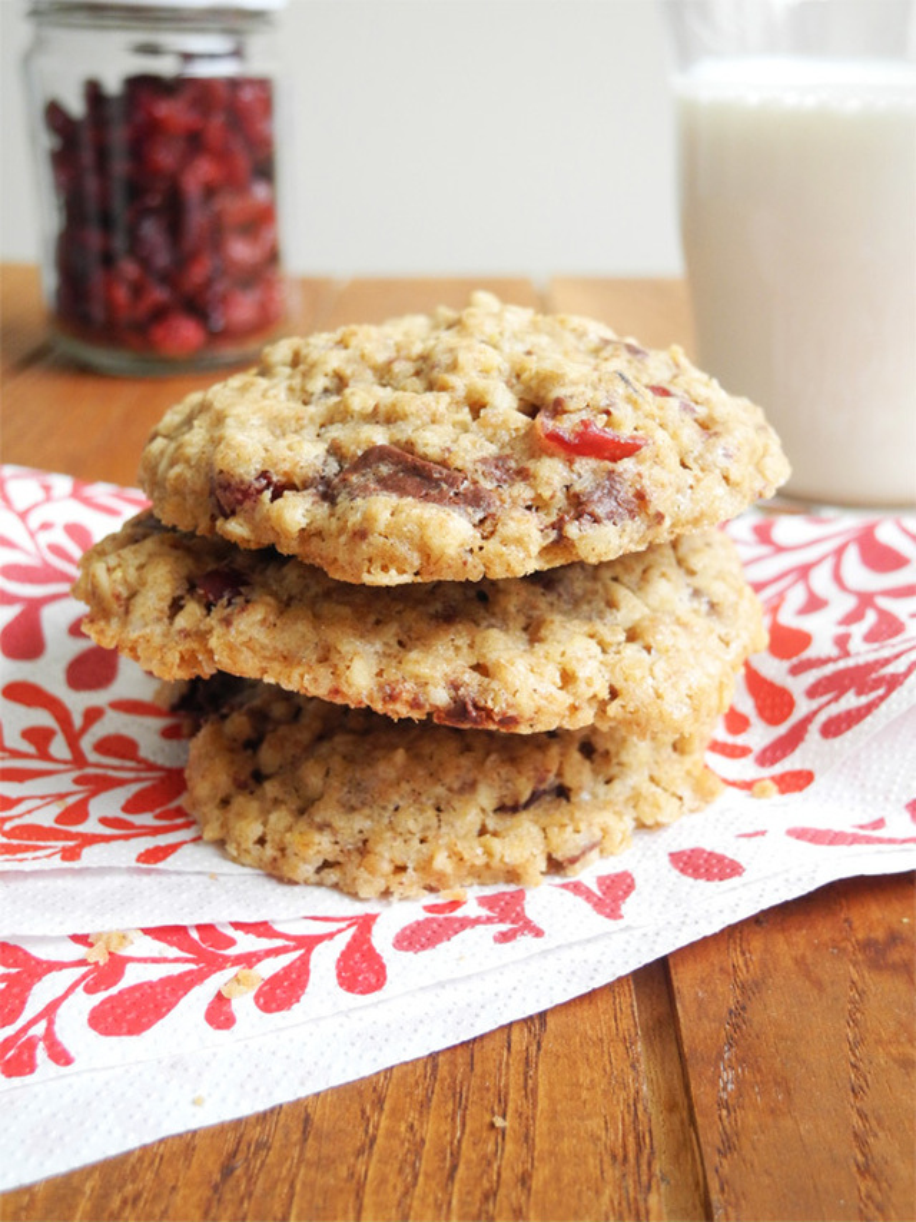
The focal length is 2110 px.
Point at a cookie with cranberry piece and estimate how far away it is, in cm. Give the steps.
Location: (435, 633)
Endpoints: (75, 593), (762, 644)
Apparent size = √((762 − 75)² + (644 − 593)²) = 689 px
Actual size ≈ 8.4 cm
Distance from the camera = focal length × actual size / apparent size = 2110 × 8.4 / 689 = 25.7 cm
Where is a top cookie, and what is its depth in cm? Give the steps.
Location: (461, 448)
Endpoints: (146, 460), (776, 437)
Apparent size = √((776 − 146)² + (460 − 437)²) = 630 px
Actual size ≈ 7.6 cm
Distance from the camera = focal length × actual size / apparent size = 2110 × 7.6 / 630 = 25.5 cm
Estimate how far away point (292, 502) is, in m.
0.247
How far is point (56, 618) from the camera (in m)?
0.311
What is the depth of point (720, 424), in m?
0.265
